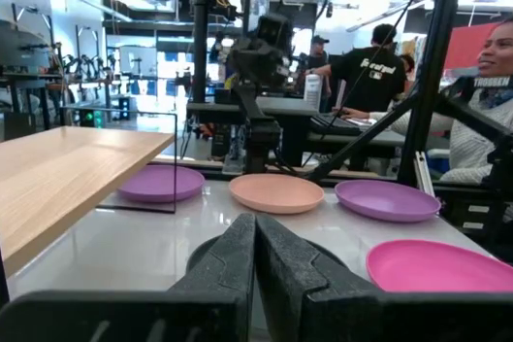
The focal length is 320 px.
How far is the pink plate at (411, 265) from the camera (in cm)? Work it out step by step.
Real span ~ 18.7 cm
Edge pixels: (367, 266), (510, 266)
Apparent span = 510 - 367 = 143 px
Depth = focal length * real span / apparent span = 320 * 18.7 / 143 = 41.8 cm
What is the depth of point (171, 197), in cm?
58.7
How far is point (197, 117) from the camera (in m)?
1.106
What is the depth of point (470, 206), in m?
0.732
